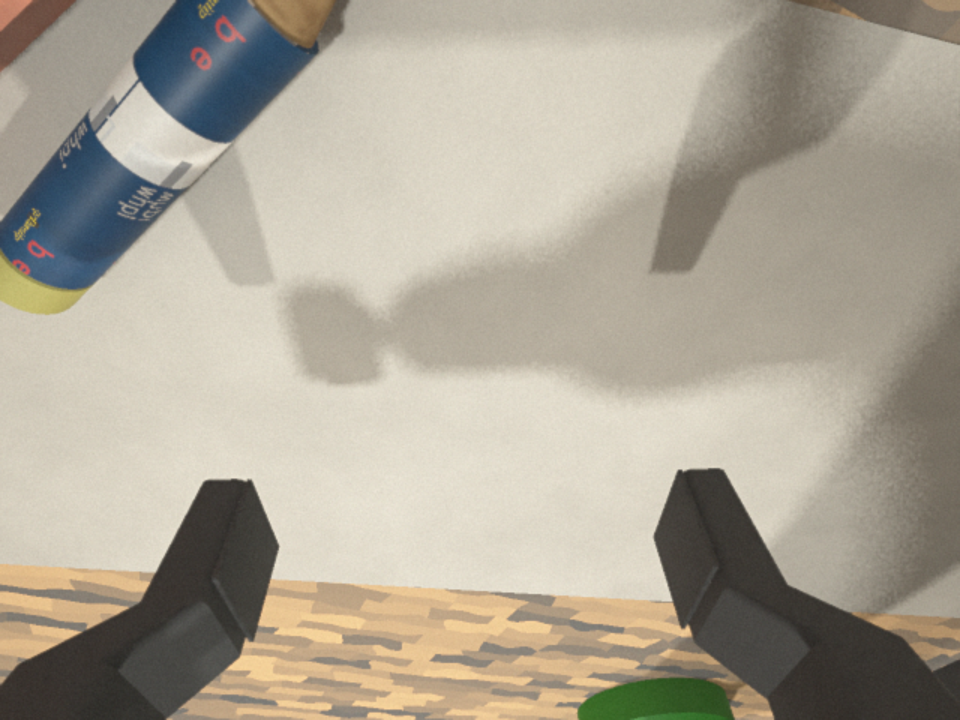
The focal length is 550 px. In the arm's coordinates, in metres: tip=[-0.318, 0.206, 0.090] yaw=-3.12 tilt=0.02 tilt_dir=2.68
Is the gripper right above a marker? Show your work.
Marker: pixel (150, 140)
Spot straight below the gripper: (462, 363)
Error right in the picture ≈ -0.052 m
Error up in the picture ≈ 0.067 m
Picture right, in the arm's axes = (cos(yaw), sin(yaw)) = (cos(-3.12), sin(-3.12)) = (-1.000, -0.022)
Picture up, in the arm's axes = (-sin(yaw), cos(yaw)) = (0.022, -1.000)
Move = error right × picture right + error up × picture up = -0.052 × (-1.000, -0.022) + 0.067 × (0.022, -1.000) = (0.053, -0.066) m
Target = tip + move = (-0.318, 0.206) + (0.053, -0.066) = (-0.265, 0.140) m
Length of the move = √(0.053² + (-0.066)²) = 0.085 m
Lined up (within 0.02 m)? 0.085 ≥ 0.02, so no
